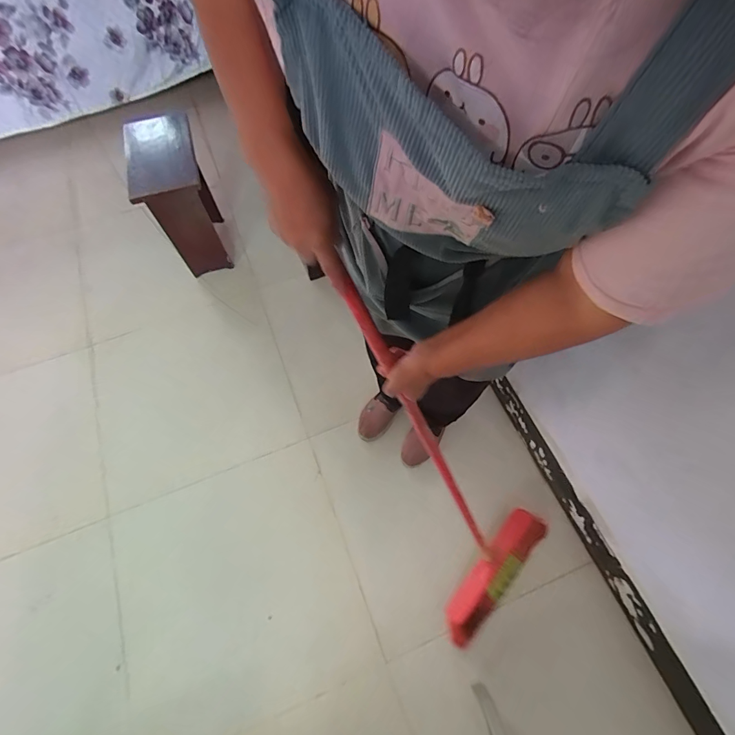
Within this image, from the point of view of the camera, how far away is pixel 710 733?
78.6cm

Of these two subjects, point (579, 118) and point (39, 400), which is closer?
point (579, 118)

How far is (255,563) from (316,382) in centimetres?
53.5

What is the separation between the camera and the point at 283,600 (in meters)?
0.978

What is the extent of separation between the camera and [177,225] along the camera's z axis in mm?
1212

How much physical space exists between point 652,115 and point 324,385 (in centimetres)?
111.5

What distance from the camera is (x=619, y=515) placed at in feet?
2.642

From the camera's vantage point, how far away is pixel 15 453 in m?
1.289

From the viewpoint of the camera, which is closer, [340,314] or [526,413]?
[526,413]

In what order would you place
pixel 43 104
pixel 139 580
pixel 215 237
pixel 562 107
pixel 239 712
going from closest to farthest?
pixel 562 107, pixel 239 712, pixel 139 580, pixel 215 237, pixel 43 104

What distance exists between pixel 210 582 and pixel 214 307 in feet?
2.873

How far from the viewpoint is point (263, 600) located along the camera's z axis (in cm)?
97.7

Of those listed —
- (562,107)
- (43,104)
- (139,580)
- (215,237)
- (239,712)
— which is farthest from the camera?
(43,104)

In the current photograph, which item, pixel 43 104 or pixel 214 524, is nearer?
pixel 214 524

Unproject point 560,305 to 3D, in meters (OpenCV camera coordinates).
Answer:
(0.178, -0.058, 0.363)

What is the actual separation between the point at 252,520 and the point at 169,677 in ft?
1.204

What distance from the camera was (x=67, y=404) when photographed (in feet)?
4.465

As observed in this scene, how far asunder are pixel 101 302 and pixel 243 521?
107.2cm

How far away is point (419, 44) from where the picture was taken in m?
0.217

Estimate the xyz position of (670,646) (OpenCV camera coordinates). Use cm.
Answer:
(61.5, 56.7, 79.8)

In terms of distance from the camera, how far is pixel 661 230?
0.252 m

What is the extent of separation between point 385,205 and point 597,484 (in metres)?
0.801

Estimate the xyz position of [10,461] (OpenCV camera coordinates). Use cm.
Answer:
(-116.0, 30.6, 127.6)
